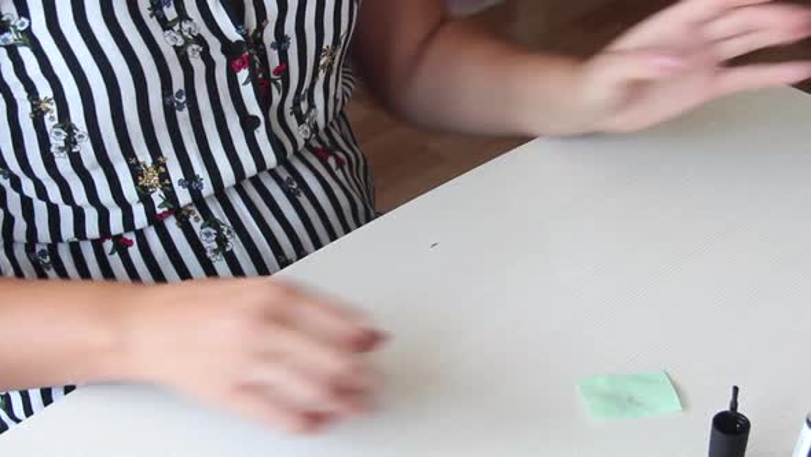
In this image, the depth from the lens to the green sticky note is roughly 95.7 centimetres.
